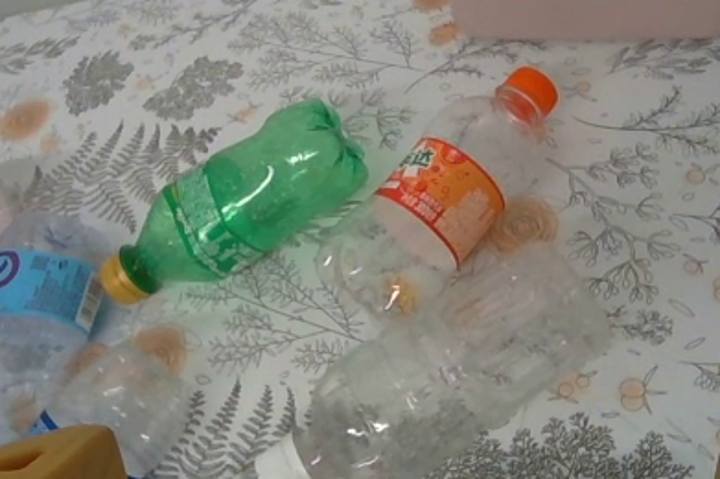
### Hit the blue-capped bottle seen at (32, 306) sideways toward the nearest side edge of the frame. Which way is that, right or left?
Left

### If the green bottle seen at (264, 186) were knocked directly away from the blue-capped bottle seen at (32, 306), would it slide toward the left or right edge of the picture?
Right

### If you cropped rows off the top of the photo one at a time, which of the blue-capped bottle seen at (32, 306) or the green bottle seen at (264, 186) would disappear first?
The green bottle

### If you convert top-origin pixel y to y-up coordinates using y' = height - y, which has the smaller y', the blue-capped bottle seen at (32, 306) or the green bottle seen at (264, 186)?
The blue-capped bottle

